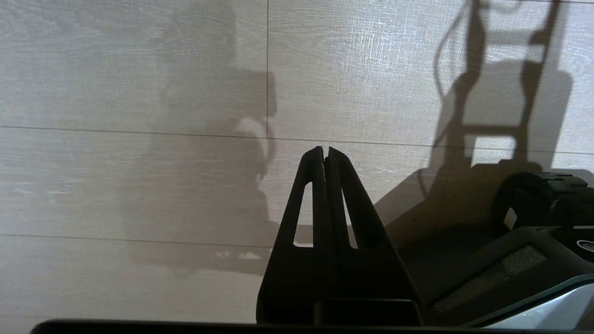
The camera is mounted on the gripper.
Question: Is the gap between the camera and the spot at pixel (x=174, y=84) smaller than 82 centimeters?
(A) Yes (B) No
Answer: A

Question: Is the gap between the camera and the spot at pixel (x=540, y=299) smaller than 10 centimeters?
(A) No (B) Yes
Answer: A

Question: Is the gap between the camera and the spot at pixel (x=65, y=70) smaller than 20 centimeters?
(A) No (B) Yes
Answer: A

